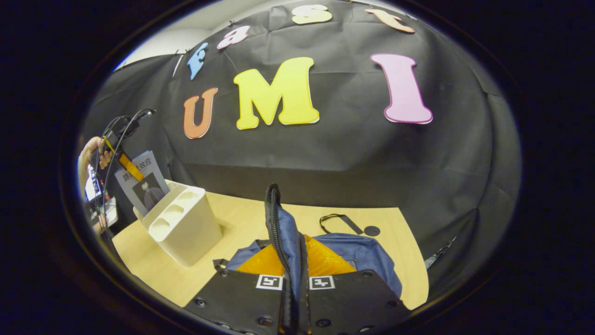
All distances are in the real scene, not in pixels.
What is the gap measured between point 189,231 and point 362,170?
544mm

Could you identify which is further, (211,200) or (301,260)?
(211,200)

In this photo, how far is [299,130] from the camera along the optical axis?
1.606 ft

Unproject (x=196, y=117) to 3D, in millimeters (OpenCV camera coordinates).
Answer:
(-563, -334, 624)

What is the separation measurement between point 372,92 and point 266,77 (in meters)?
0.392

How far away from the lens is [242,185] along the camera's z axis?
2.117 feet

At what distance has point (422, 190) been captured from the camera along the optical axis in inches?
15.61

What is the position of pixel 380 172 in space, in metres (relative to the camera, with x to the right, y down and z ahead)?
(0.273, 0.004, 0.439)

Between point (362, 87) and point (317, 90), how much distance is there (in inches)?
5.84

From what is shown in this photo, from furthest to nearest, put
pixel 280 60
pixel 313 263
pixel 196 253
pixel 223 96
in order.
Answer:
1. pixel 223 96
2. pixel 280 60
3. pixel 196 253
4. pixel 313 263

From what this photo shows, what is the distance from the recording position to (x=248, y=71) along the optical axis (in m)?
0.470

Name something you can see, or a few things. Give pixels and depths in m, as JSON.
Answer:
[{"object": "white bookshelf", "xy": [183, 224], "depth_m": 0.253}, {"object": "blue schoolbag", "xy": [358, 253], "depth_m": 0.279}, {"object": "wooden table", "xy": [223, 219], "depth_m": 0.497}, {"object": "loose black strap", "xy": [354, 226], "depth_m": 0.438}]

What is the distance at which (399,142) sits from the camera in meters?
0.373

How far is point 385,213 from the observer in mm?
479

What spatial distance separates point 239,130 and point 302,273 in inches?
24.50

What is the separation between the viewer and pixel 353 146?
0.437 m

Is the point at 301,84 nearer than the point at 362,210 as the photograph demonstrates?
Yes

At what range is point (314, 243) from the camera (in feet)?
0.417
